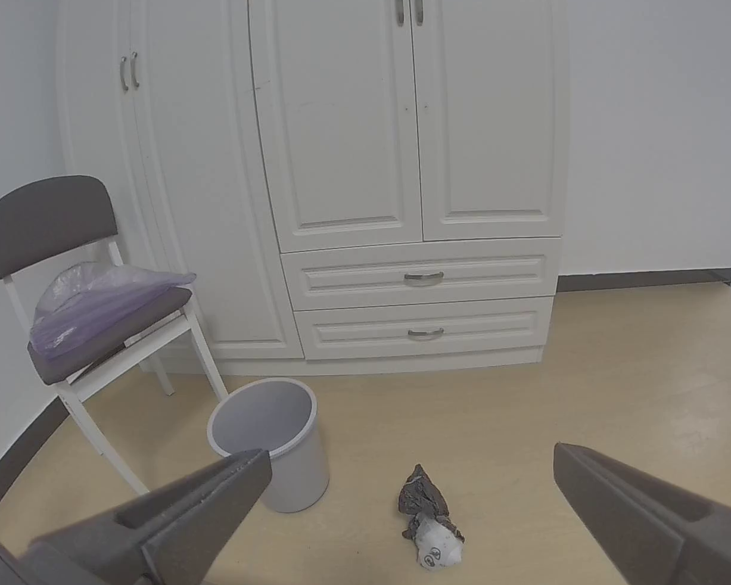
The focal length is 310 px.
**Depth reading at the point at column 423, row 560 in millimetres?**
That's 444 mm.

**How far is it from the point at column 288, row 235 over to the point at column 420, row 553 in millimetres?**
I get 802 mm.

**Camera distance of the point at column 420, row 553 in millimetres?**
That's 457 mm.

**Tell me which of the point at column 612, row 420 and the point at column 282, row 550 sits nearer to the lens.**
The point at column 282, row 550 sits closer.

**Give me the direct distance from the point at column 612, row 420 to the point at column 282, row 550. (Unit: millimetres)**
890 mm

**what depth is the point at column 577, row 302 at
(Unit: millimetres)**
I'd estimate 1264 mm.

